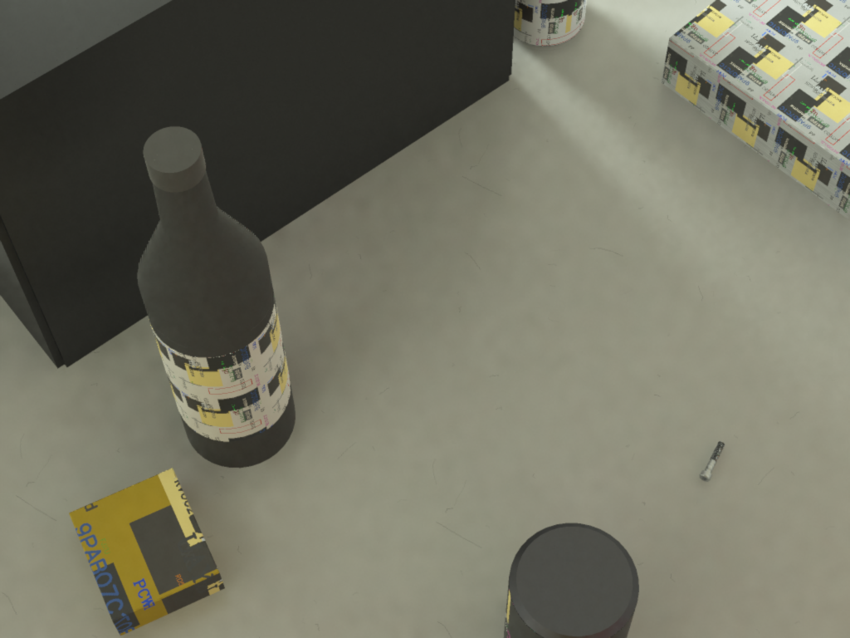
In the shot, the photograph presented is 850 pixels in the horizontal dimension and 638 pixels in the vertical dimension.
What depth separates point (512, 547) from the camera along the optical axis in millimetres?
1000

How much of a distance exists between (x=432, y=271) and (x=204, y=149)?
200 millimetres

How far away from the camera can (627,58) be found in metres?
1.210

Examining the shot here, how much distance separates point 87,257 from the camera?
1.000 meters

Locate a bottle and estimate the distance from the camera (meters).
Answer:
[213,312], 0.868 meters

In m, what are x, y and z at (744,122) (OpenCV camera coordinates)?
(0.239, -0.147, 1.148)

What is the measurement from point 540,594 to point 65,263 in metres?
0.373

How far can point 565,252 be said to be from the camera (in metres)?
1.117

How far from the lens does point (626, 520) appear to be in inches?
39.70

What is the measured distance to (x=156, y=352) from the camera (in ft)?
3.539

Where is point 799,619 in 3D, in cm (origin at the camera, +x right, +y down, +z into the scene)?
(23.7, 19.0, 97.2)

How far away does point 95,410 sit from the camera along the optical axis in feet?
3.463

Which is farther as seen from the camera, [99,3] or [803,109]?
[803,109]

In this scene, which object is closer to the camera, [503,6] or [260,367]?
[260,367]

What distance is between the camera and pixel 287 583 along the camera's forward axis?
38.94 inches

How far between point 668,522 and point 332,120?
1.179 ft

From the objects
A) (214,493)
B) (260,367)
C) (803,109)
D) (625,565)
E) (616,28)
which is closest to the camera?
(625,565)

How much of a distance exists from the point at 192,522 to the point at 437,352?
0.696 ft
